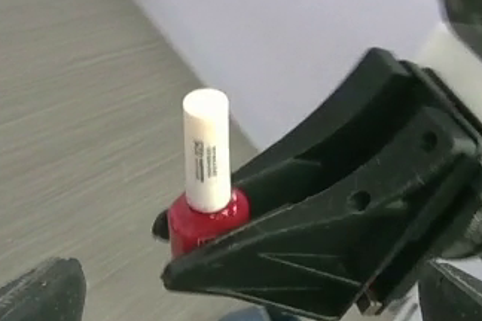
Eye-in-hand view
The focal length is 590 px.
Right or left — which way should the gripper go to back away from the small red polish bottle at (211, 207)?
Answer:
right
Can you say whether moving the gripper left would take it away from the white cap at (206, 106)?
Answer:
no
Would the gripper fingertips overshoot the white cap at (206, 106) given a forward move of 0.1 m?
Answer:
yes
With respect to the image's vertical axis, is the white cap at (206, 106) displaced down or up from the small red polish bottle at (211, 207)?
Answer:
up
